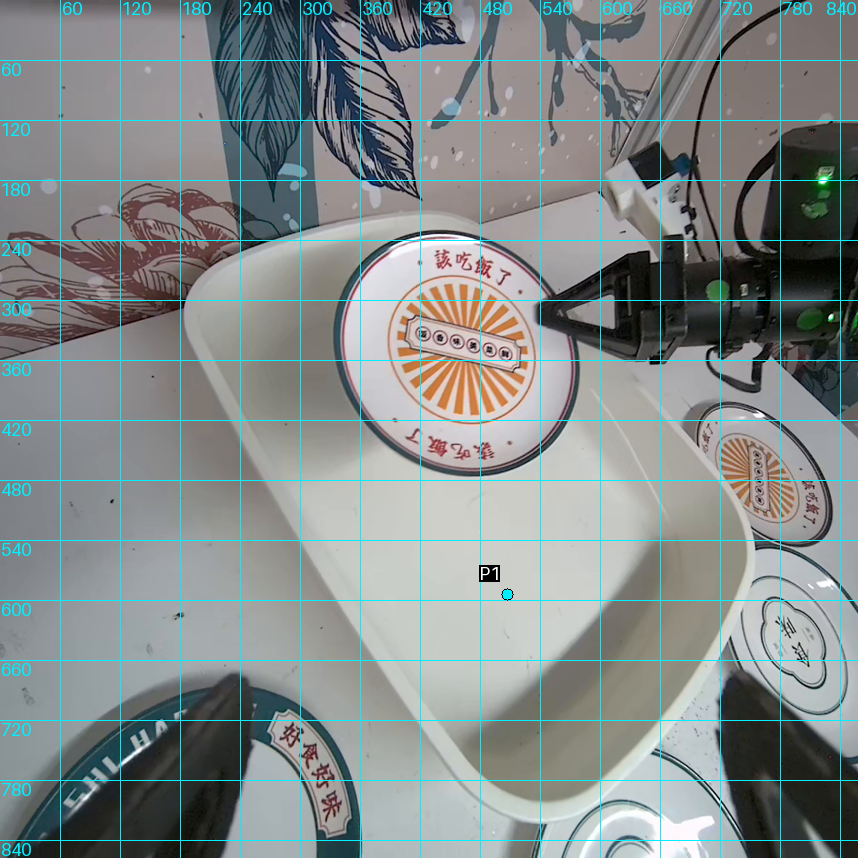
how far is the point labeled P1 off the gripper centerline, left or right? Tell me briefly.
Around 24 millimetres right.

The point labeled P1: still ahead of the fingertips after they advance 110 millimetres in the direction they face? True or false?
true

